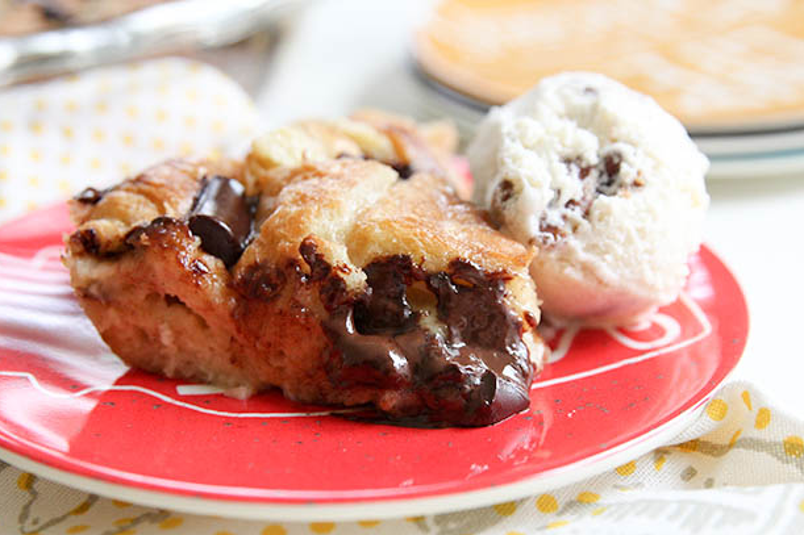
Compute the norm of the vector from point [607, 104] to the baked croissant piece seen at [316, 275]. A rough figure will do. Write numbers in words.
eight centimetres
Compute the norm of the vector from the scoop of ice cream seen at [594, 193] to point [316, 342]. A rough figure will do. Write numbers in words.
seven centimetres
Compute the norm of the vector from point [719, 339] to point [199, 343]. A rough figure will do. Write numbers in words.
eleven centimetres
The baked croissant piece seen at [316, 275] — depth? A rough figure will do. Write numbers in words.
thirty centimetres
